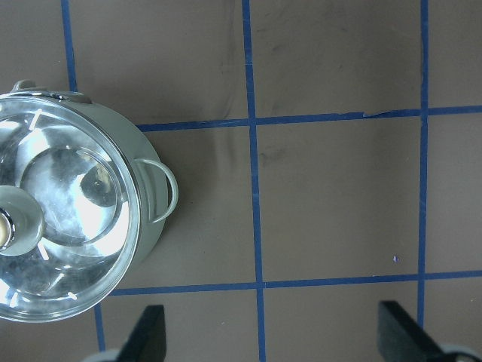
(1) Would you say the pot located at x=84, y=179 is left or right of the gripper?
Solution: I'd say left.
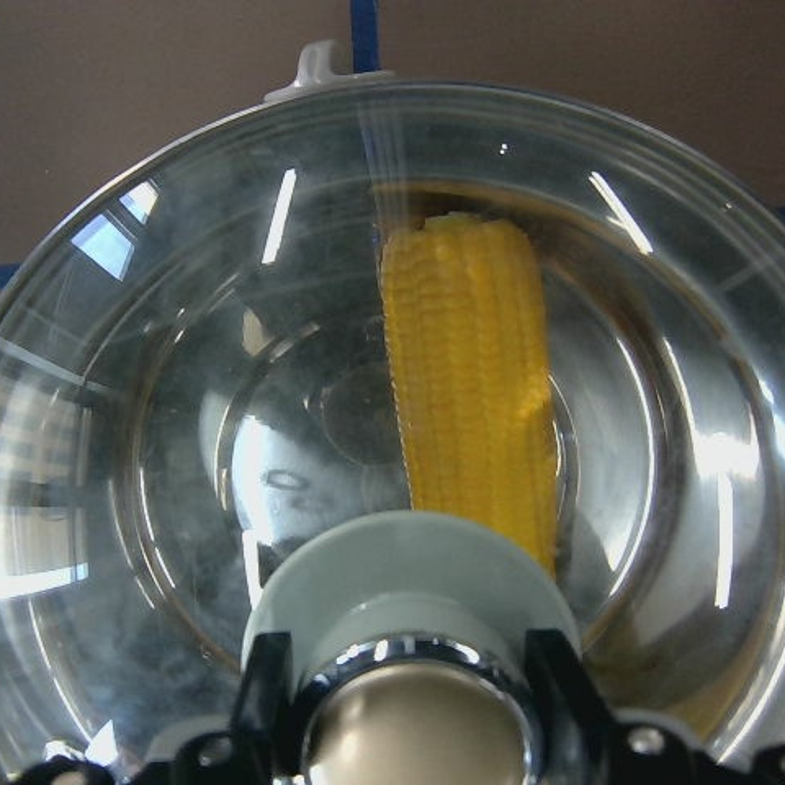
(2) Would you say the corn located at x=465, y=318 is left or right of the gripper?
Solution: I'd say right.
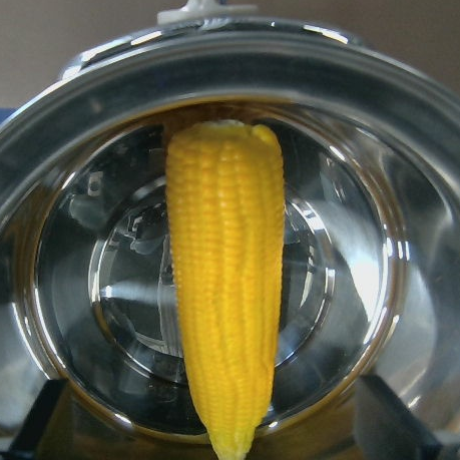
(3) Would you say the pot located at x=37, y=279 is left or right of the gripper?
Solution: I'd say left.
